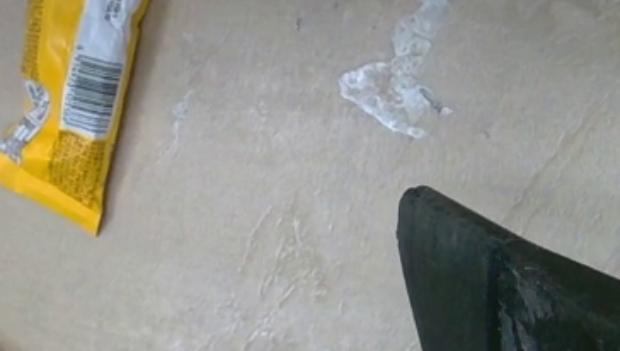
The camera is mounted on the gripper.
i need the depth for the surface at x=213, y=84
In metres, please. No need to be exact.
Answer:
0.27 m.
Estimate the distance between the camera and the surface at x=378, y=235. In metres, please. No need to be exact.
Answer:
0.25 m.
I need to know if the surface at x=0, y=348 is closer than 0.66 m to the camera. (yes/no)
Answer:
Yes.
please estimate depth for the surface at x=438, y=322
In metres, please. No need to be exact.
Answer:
0.13 m.
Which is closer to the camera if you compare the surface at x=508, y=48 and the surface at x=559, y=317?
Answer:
The surface at x=559, y=317.
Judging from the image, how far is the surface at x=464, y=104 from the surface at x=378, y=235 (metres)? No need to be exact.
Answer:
0.05 m.
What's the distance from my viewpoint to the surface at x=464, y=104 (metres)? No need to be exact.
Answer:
0.24 m.
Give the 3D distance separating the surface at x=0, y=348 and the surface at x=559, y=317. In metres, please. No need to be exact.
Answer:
0.30 m.
